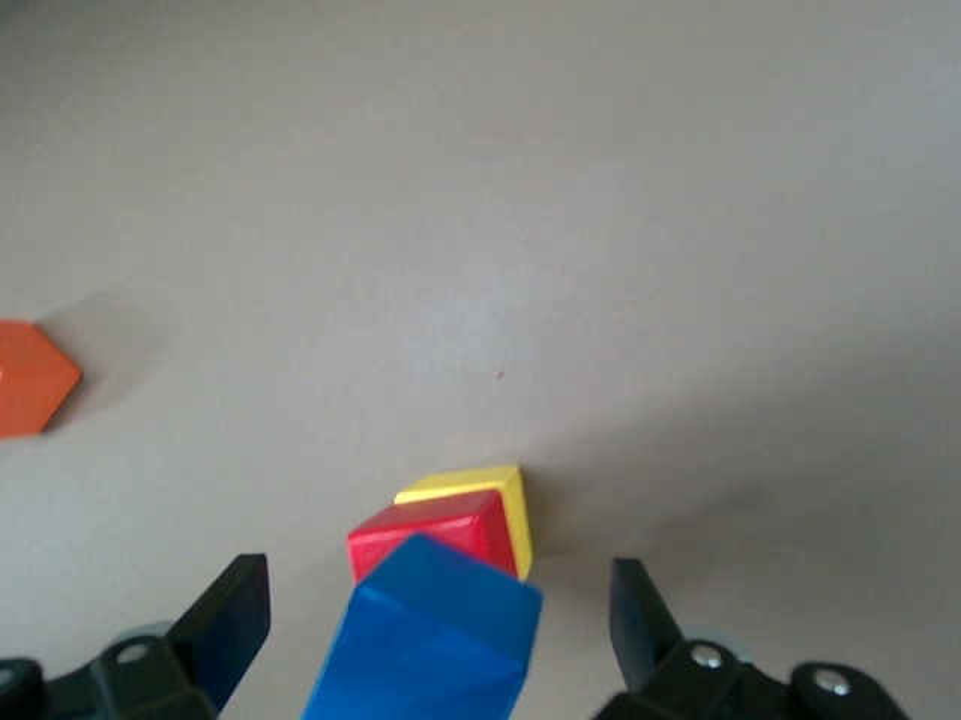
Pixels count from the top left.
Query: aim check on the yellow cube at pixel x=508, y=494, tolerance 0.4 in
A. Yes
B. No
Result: B. No
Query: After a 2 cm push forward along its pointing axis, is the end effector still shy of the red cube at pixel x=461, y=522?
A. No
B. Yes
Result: B. Yes
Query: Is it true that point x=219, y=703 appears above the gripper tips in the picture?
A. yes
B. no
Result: B. no
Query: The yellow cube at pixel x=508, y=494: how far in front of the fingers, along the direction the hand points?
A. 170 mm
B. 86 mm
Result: B. 86 mm
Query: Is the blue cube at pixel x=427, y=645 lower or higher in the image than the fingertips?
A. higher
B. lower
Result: B. lower
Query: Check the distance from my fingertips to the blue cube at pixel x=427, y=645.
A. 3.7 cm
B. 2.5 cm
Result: B. 2.5 cm
